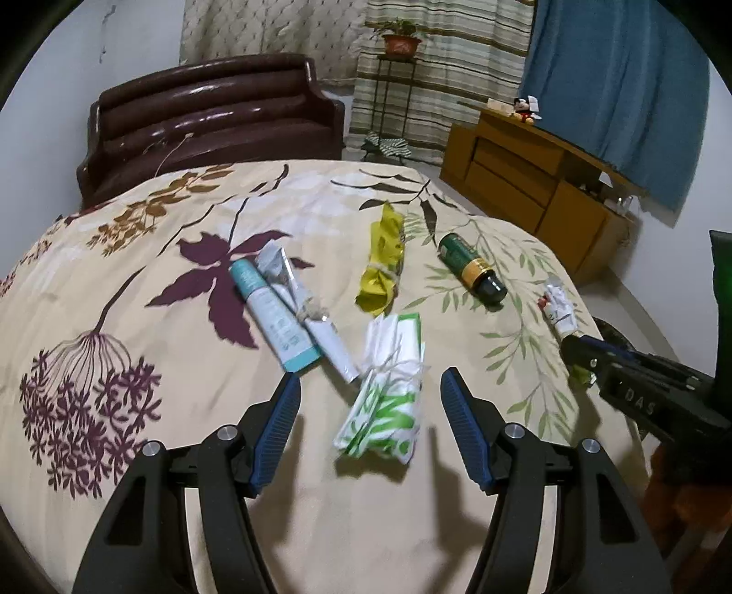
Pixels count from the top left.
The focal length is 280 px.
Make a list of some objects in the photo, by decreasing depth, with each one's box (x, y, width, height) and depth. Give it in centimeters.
- brown wooden cabinet: [441, 110, 202, 174]; 127.9 cm
- Mickey Mouse toy: [512, 95, 30, 29]; 124.1 cm
- dark green bottle: [438, 233, 69, 72]; 21.3 cm
- white crumpled plastic packet: [538, 275, 40, 66]; 18.6 cm
- yellow wrapped package: [355, 203, 49, 115]; 18.4 cm
- green white wrapped package: [334, 313, 90, 151]; 10.4 cm

